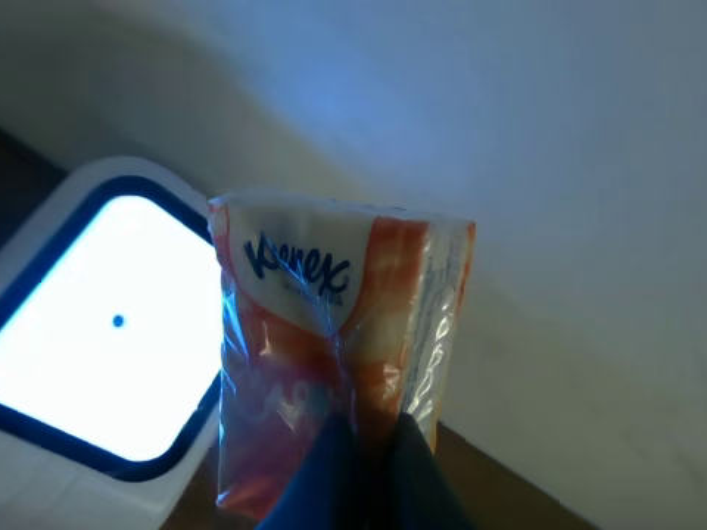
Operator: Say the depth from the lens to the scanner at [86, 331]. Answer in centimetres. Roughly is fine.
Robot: ~15 cm
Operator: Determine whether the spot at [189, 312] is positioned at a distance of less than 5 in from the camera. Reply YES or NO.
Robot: NO
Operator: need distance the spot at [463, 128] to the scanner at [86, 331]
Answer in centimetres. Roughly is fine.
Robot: ~14 cm
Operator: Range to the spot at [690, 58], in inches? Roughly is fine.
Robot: ~5 in
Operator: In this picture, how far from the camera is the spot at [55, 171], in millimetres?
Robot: ~227 mm
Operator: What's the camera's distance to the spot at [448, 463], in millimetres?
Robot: ~356 mm
